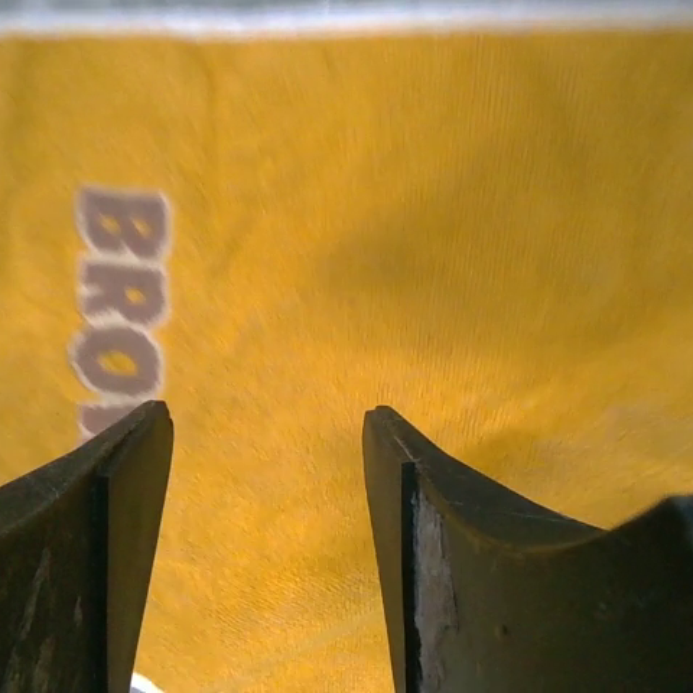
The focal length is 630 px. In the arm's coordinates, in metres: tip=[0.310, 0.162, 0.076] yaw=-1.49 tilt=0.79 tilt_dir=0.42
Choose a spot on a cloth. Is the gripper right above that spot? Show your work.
Cloth: at (501, 230)
Going straight down, the gripper lands at: (332, 376)
Gap right in the picture ≈ 0.051 m
Gap up in the picture ≈ 0.047 m
Picture right, in the arm's axes = (cos(yaw), sin(yaw)) = (cos(-1.49), sin(-1.49)) = (0.081, -0.997)
Picture up, in the arm's axes = (-sin(yaw), cos(yaw)) = (0.997, 0.081)
Move = gap right · picture right + gap up · picture up = 0.051 · (0.081, -0.997) + 0.047 · (0.997, 0.081) = (0.051, -0.047) m
Goal = tip + move = (0.310, 0.162) + (0.051, -0.047) = (0.361, 0.115) m
Length of the move = √(0.051² + (-0.047)²) = 0.069 m
Lined up (within 0.02 m)? 0.069 ≥ 0.02, so no
